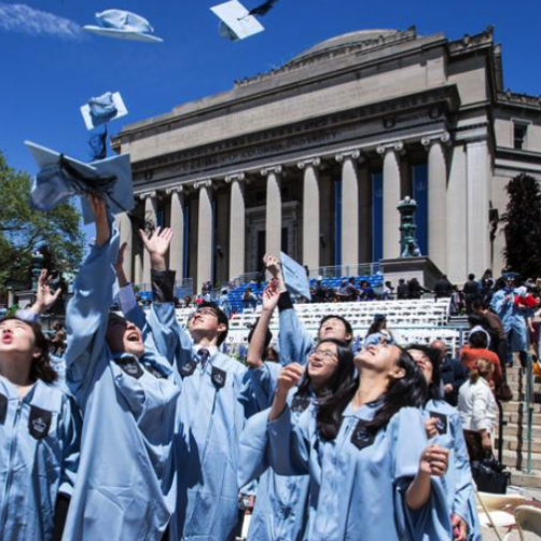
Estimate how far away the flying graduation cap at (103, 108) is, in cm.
514.5
